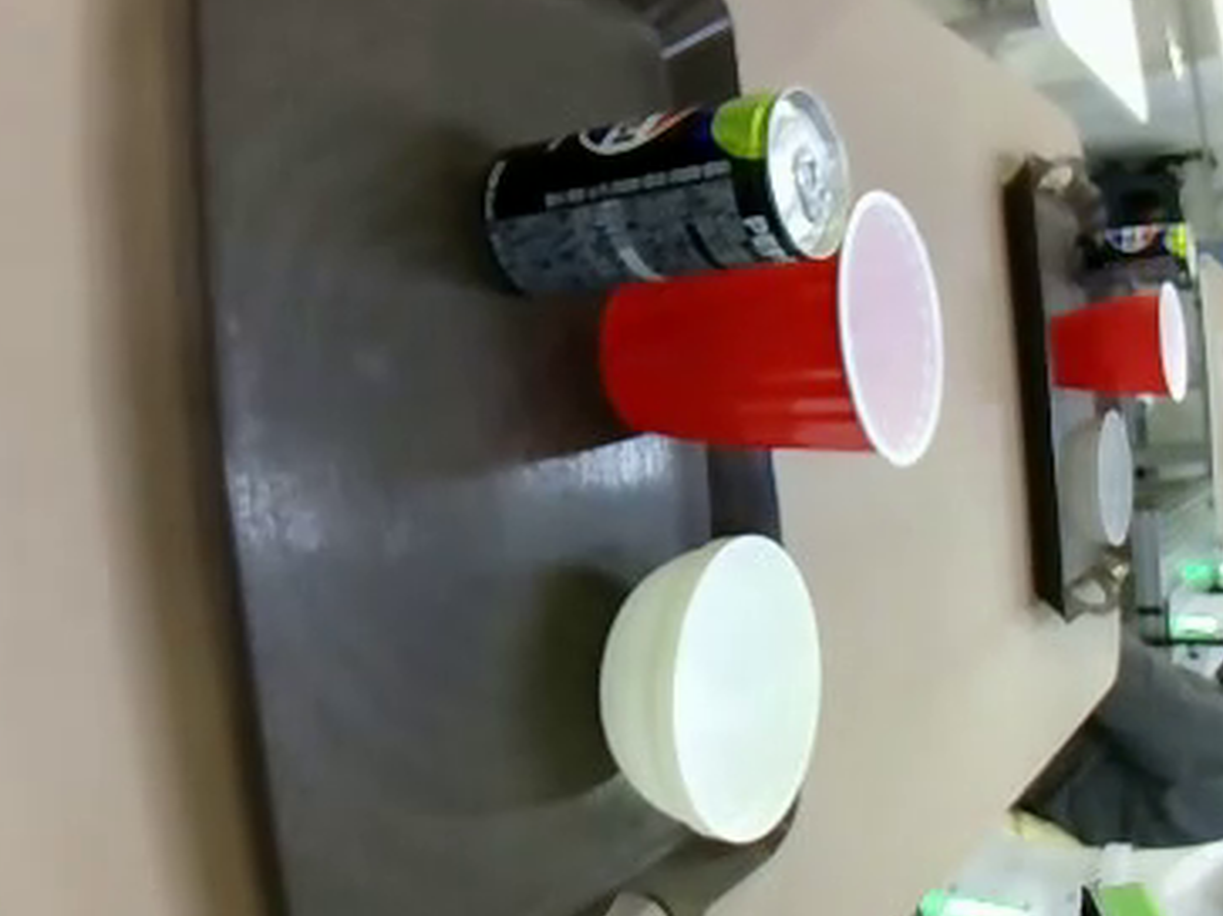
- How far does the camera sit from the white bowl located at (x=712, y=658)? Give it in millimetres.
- 422mm
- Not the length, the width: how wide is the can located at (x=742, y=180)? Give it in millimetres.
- 50mm
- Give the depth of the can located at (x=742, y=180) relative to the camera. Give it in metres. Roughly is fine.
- 0.35m
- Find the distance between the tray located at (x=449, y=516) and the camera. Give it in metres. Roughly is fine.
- 0.40m
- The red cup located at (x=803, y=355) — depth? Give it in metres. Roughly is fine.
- 0.40m
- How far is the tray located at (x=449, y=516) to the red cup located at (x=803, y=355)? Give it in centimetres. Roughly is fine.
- 13cm
